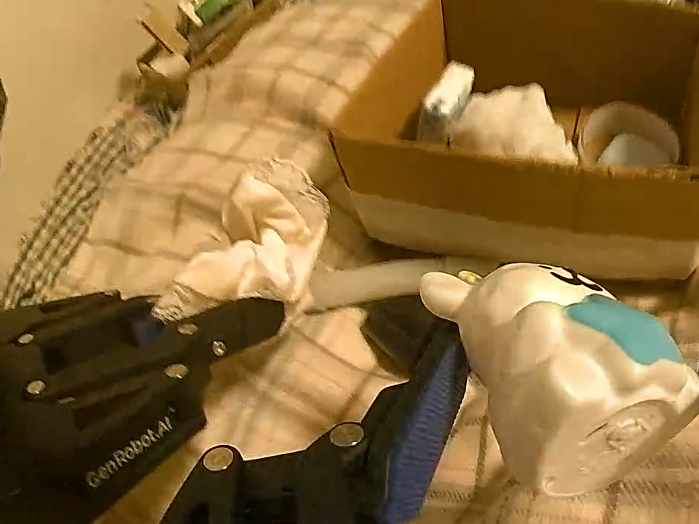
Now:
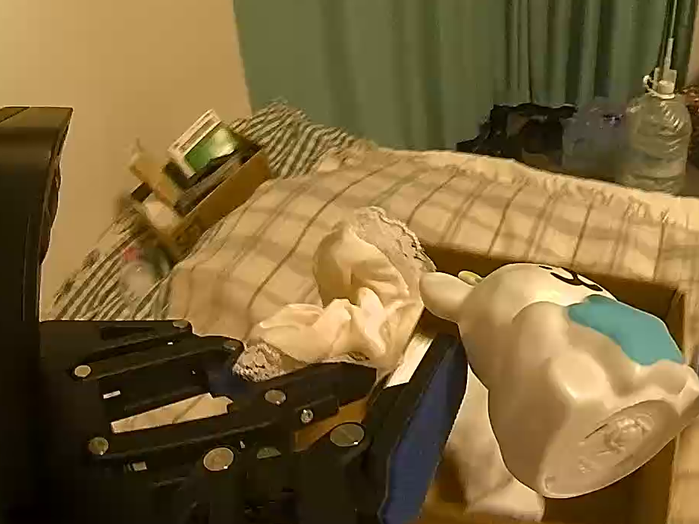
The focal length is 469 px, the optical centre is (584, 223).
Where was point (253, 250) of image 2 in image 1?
[276, 44]
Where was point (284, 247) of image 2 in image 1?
[308, 38]
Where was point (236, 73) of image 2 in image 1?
out of view
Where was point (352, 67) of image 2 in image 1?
out of view
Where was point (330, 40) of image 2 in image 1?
out of view
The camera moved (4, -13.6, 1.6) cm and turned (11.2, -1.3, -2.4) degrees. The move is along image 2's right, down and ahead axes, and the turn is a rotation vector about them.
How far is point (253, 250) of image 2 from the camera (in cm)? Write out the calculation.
In image 1: (276, 44)
Lens distortion: too large to triangulate
Depth by eye ≈ 36.8 cm
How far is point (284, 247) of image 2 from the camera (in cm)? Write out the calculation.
In image 1: (308, 38)
Lens distortion: too large to triangulate
Depth by eye ≈ 38.3 cm
